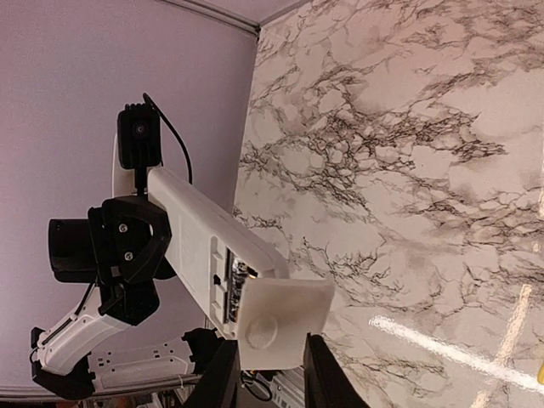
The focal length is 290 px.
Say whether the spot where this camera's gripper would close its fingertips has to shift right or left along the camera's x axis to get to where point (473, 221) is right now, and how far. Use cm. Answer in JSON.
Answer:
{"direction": "right", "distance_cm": 23.0}

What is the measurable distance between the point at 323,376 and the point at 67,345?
0.410 meters

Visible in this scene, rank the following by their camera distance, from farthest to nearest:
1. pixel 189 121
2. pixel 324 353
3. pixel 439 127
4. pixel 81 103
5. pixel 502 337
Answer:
pixel 189 121 > pixel 81 103 > pixel 439 127 > pixel 502 337 > pixel 324 353

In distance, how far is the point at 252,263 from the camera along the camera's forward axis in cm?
10.1

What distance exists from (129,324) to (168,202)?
10.22 inches

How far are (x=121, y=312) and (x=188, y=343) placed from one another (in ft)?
0.766

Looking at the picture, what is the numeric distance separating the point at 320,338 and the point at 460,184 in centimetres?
29.2

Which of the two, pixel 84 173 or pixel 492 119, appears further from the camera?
pixel 84 173

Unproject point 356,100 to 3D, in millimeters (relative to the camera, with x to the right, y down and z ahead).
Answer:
(140, -155, 418)

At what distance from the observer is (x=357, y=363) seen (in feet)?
1.225

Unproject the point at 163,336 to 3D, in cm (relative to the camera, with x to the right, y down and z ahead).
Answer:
(-28.2, 37.1, 72.1)

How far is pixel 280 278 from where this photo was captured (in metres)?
0.100

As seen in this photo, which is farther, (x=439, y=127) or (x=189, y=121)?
(x=189, y=121)

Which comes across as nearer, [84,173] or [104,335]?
[104,335]

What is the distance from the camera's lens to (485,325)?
0.240m

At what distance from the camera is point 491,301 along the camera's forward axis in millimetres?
240

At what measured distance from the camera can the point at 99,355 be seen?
1.329 ft

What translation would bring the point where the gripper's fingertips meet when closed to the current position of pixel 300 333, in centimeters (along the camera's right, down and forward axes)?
(1.1, -0.1, 0.9)

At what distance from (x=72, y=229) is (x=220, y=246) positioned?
0.725ft

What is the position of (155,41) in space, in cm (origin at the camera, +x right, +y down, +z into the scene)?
(-26.3, -38.1, 59.3)

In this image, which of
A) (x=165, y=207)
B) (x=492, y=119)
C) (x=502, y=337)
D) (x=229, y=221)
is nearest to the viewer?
(x=229, y=221)

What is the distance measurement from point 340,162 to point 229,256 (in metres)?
0.360

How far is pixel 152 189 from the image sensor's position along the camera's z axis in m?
0.181

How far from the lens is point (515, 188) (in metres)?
0.231

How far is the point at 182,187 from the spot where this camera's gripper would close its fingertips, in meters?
0.097

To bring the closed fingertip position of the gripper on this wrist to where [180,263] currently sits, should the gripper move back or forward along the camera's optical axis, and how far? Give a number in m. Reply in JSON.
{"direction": "forward", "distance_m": 0.061}

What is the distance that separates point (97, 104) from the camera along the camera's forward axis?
546 mm
